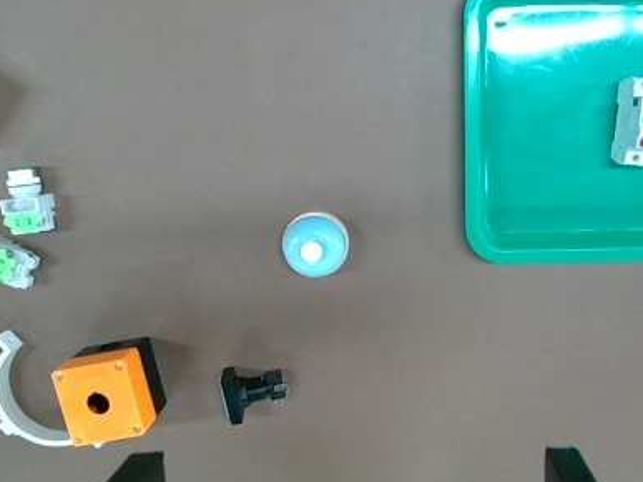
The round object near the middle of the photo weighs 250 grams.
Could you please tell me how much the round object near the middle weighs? 250 grams
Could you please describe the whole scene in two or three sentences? Several small parts, some of which look like electrical components, are spread out on a plain flat surface seen from above. A shiny tray sits in the upper right with a pale part inside it, while a box with a round hole and a curved pale piece lie at the lower left. A round object is near the middle, and two dark gripper tips show at the bottom edge.
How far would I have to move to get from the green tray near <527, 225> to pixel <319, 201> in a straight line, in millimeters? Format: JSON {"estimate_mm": 204}
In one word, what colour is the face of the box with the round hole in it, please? Orange
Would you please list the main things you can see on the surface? Tray, box with a hole, round object, small black part, curved piece, small pale connector-like parts
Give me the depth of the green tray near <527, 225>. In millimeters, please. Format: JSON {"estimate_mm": 610}
